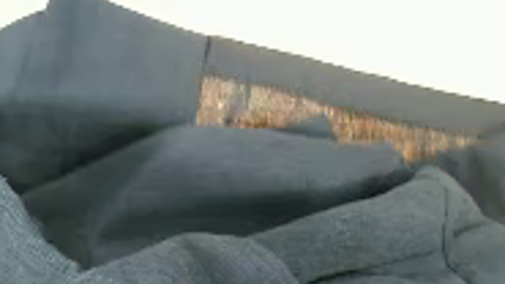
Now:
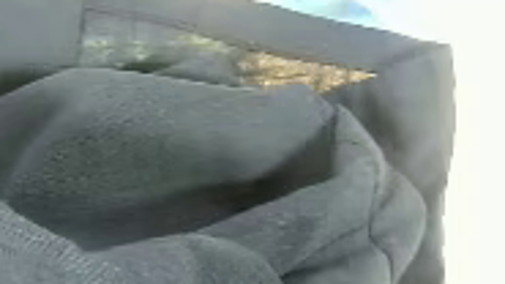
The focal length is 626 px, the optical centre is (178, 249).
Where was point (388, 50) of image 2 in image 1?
[499, 116]
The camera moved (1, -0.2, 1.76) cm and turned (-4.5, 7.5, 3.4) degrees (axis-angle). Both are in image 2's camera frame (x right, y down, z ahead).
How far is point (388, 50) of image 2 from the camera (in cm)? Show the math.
Match in image 1: (499, 116)
Lens distortion: small
Corrected for the turn = (499, 116) rotated by (4.5, -7.5, -3.4) degrees = (397, 57)
Parallax in x = 397 - 388 = 9 px, too small to triangulate
Depth by eye ≈ 33.4 cm
